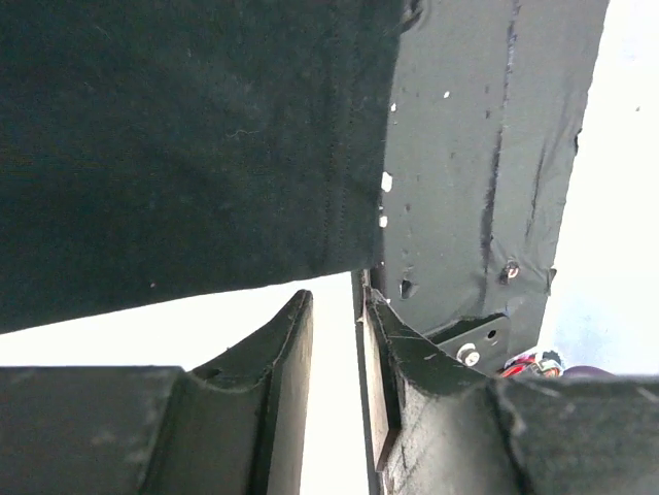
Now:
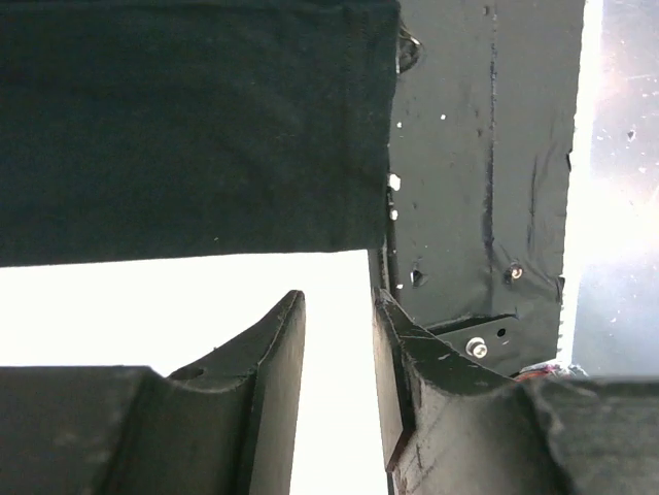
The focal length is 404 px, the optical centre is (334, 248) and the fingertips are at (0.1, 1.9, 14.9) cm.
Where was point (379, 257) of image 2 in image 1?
[359, 275]
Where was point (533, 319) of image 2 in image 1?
[522, 314]
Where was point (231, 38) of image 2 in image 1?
out of view
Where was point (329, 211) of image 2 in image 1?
[307, 230]
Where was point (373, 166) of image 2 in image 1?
[365, 170]
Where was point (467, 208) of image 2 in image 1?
[466, 205]
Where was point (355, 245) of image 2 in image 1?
[341, 269]
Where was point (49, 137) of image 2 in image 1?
out of view
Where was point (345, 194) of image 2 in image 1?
[328, 207]
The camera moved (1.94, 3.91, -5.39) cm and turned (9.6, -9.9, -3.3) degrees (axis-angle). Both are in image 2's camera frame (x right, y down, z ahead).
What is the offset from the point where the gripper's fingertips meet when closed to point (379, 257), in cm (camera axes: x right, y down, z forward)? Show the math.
Match in image 1: (359, 275)
Lens distortion: small
Corrected for the turn = (359, 275) rotated by (-9.6, 9.9, 3.3) degrees = (429, 350)
Disparity in y = 350 − 257 = 93 px
Pixels from centre = 350 − 248 = 102 px
Depth = (focal length × move down − pixels from centre × move ahead) / disparity = (404 × 3.91 − 102 × (-5.39)) / 93 = (1579.64 − (-549.78)) / 93 = 2129.42 / 93 = 22.9 cm
Right of the camera = (x − centre x) × depth / focal length = (379 − 334) × 22.9 / 404 = 2.6 cm
Down from the camera = (y − centre y) × depth / focal length = (257 − 248) × 22.9 / 404 = 0.5 cm
From the fingertips = (right, down, depth) − fingertips = (2.6, 0.5, 22.9) − (0.1, 1.9, 14.9) = (2.5, -1.4, 8.0) cm
Between the fingers? no
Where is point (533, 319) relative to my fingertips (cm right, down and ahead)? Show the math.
Match in image 1: (522, 314)
Lens distortion: small
Corrected for the turn = (522, 314) rotated by (-9.6, 9.9, 3.3) degrees = (621, 413)
Disparity in y = 413 − 319 = 94 px
Pixels from centre = 413 − 248 = 165 px
Depth = (focal length × move down − pixels from centre × move ahead) / disparity = (404 × 3.91 − 165 × (-5.39)) / 94 = (1579.64 − (-889.35)) / 94 = 2468.99 / 94 = 26.3 cm
Right of the camera ≈ 13.1 cm
Down from the camera ≈ 4.7 cm
From the fingertips = (right, down, depth) − fingertips = (13.1, 4.7, 26.3) − (0.1, 1.9, 14.9) = (13.0, 2.8, 11.4) cm
Between the fingers? no
